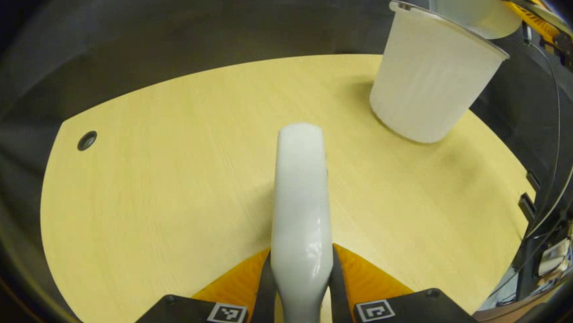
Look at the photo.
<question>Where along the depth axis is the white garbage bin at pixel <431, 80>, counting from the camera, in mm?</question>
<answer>Its depth is about 237 mm.</answer>
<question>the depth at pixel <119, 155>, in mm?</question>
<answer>It's about 270 mm away.</answer>
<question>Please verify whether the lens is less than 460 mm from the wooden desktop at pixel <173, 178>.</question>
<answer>Yes.</answer>
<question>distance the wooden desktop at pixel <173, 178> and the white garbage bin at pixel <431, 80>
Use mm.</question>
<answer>407 mm</answer>
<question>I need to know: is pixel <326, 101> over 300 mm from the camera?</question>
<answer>Yes.</answer>
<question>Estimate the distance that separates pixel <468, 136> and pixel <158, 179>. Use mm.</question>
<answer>About 667 mm, straight-line.</answer>
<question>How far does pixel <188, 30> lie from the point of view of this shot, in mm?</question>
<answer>319 mm.</answer>
